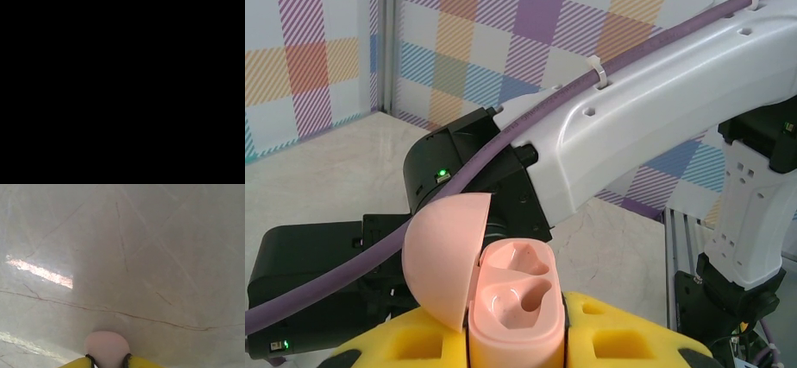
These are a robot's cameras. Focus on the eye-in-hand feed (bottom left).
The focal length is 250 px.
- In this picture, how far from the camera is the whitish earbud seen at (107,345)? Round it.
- 9 centimetres
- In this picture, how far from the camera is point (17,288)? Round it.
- 9 centimetres
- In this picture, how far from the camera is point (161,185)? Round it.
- 7 centimetres
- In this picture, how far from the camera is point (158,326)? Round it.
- 9 centimetres
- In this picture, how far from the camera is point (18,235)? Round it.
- 8 centimetres
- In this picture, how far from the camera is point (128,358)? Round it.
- 9 centimetres
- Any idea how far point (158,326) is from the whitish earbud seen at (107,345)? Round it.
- 2 centimetres
